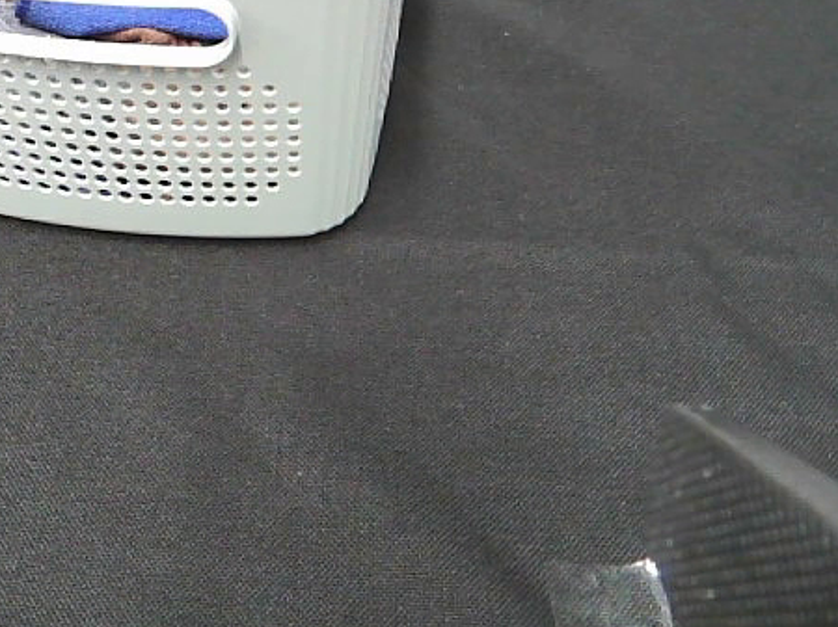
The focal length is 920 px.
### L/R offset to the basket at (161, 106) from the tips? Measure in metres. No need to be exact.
0.05 m to the left or so.

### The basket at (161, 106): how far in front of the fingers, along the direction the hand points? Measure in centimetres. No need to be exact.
Something like 28 cm.

